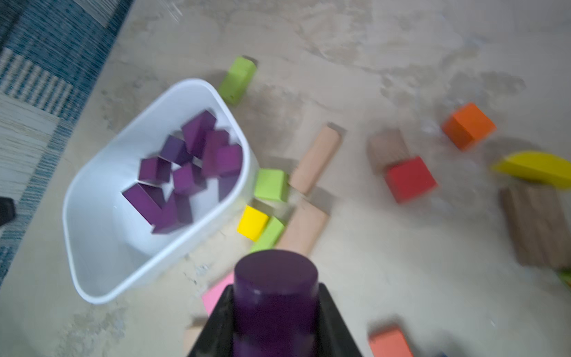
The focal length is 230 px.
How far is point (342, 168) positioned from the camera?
26.5 centimetres

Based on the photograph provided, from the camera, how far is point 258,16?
1.149ft

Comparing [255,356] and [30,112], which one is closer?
[255,356]

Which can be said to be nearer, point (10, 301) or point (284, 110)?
point (284, 110)

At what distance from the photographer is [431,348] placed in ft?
0.69

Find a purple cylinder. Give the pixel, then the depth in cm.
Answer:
[274,323], 7.1 cm

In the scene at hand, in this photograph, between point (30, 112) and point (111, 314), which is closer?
point (111, 314)

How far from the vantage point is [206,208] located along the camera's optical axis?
0.30m

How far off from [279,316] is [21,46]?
24.12 inches

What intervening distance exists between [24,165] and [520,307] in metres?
0.74

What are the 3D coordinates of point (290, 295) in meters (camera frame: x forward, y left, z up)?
(0.070, -0.001, -0.032)

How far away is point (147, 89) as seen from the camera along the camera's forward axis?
0.38 metres

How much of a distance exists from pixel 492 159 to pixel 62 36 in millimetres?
704

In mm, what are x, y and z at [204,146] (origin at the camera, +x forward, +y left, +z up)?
(312, 111, 42)

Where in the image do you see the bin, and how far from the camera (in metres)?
(96, 245), 0.292 metres

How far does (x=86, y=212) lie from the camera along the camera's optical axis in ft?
0.98

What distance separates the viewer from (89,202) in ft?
1.00

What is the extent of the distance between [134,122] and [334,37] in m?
0.28

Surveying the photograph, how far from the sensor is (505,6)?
10.03 inches
